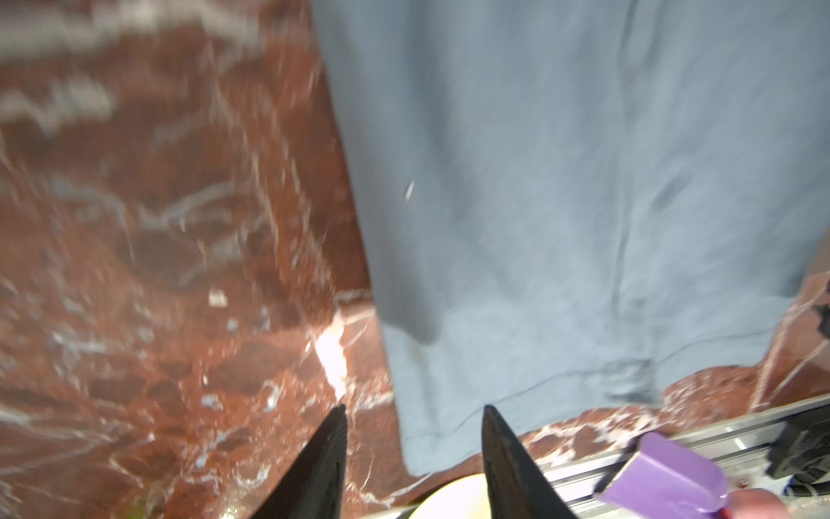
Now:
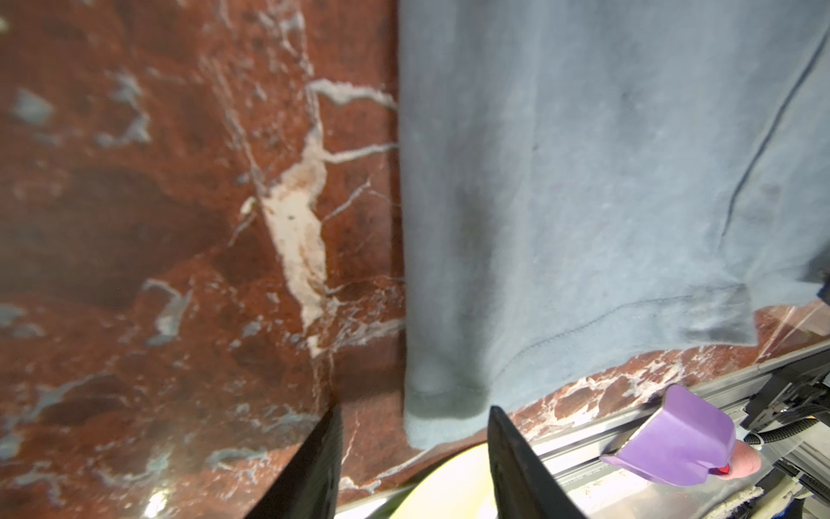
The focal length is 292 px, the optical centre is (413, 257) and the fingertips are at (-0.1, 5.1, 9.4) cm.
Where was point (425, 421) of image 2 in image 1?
[416, 456]
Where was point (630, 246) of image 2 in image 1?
[542, 341]
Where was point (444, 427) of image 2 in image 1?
[429, 460]
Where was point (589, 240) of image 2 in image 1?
[507, 341]
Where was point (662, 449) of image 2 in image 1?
[648, 491]
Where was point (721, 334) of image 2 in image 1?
[636, 398]
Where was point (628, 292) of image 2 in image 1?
[555, 368]
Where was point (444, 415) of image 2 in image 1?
[427, 452]
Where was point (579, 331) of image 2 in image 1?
[519, 395]
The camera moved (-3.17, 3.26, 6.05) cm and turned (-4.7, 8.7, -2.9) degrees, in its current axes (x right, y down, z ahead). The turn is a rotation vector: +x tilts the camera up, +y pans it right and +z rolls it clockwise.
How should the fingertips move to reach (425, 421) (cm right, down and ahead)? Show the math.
In image 1: (416, 456)
Lens distortion: small
With the camera's turn undone = (416, 456) rotated by (4.7, -8.7, 2.9) degrees = (363, 424)
Parallax in x = 363 − 425 = -62 px
Pixels from centre = 363 − 413 = -50 px
Depth = (focal length × move right − pixels from centre × move ahead) / parallax = (292 × (-3.17) − (-50) × 6.05) / (-62) = (-925.64 − (-302.5)) / (-62) = -623.14 / (-62) = 10.1 cm
Right of the camera ≈ 0.4 cm
Down from the camera ≈ 5.3 cm
From the fingertips = (right, down, depth) − fingertips = (0.4, 5.3, 10.1) − (-0.1, 5.1, 9.4) = (0.5, 0.2, 0.7) cm
Is that point where the fingertips would close? maybe
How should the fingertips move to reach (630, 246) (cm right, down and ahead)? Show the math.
In image 1: (542, 341)
Lens distortion: small
With the camera's turn undone = (542, 341) rotated by (4.7, -8.7, 2.9) degrees = (487, 317)
Parallax in x = 487 − 630 = -143 px
Pixels from centre = 487 − 413 = 74 px
Depth = (focal length × move right − pixels from centre × move ahead) / parallax = (292 × (-3.17) − 74 × 6.05) / (-143) = (-925.64 − 447.7) / (-143) = -1373.34 / (-143) = 9.6 cm
Right of the camera = (x − centre x) × depth / focal length = (630 − 413) × 9.6 / 292 = 7.1 cm
Down from the camera = (y − centre y) × depth / focal length = (246 − 257) × 9.6 / 292 = -0.4 cm
From the fingertips = (right, down, depth) − fingertips = (7.1, -0.4, 9.6) − (-0.1, 5.1, 9.4) = (7.2, -5.5, 0.2) cm
Is that point where the fingertips would close? no
